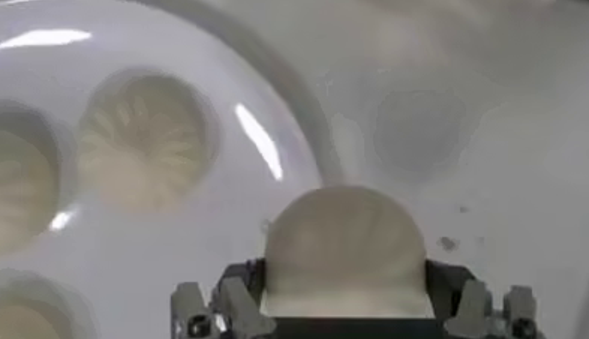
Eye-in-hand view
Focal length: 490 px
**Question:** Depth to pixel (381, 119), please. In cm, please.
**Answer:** About 40.8 centimetres from the camera.

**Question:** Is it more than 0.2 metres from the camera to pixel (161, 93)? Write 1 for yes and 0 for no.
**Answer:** 1

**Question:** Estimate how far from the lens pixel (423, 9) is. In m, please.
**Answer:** About 0.409 metres from the camera.

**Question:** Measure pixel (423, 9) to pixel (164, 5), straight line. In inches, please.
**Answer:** I'd say 8.3 inches.

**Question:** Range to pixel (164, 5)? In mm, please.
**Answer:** About 361 millimetres from the camera.

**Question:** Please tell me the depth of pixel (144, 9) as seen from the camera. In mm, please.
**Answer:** Estimated at 349 millimetres.

